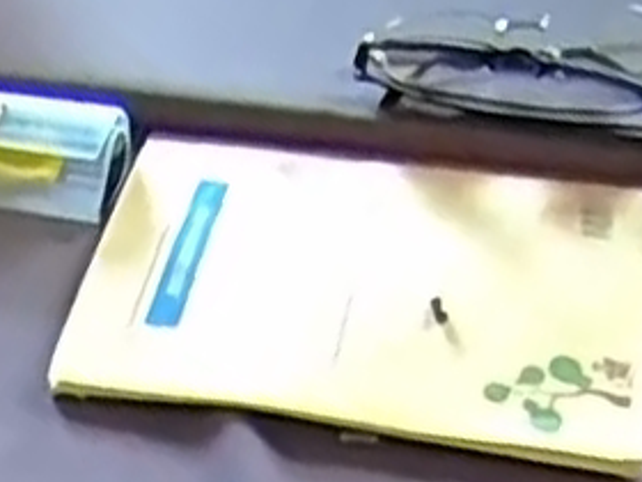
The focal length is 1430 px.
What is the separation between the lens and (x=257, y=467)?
1.585 feet

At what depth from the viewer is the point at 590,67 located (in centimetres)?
58.7

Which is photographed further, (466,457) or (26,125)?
(26,125)

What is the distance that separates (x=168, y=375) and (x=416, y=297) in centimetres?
9.6

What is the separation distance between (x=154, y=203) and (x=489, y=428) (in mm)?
170

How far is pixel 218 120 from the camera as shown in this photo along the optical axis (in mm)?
600

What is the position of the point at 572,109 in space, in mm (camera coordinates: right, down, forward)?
(103, -54, 592)

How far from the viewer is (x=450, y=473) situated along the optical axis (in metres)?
0.486

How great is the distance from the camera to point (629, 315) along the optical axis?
523 millimetres

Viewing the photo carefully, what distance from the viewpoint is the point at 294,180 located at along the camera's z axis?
1.925 ft

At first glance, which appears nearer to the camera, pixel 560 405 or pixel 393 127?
pixel 560 405

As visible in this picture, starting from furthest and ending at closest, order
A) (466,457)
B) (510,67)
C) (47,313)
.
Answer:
(510,67), (47,313), (466,457)

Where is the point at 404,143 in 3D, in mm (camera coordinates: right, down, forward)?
(35, -41, 596)

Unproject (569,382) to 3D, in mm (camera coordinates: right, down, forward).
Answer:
(86, 49, 502)

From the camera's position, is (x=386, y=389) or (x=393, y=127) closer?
(x=386, y=389)

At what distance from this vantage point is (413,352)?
0.522 meters

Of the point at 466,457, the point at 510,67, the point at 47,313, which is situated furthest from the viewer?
the point at 510,67

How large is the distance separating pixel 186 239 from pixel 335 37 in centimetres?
26.8

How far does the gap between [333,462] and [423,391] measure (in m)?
0.043

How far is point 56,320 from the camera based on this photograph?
534 mm

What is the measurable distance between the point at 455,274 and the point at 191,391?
0.108 meters

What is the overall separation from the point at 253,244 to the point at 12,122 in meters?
0.114

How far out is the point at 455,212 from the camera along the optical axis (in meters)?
0.568
